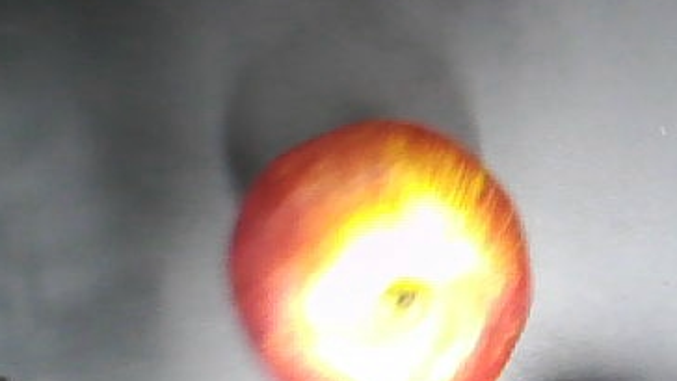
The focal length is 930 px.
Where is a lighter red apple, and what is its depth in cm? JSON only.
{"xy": [380, 275], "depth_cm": 18.8}
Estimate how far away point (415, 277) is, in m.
0.189
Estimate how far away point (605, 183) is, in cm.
26.6
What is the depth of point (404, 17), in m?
0.260
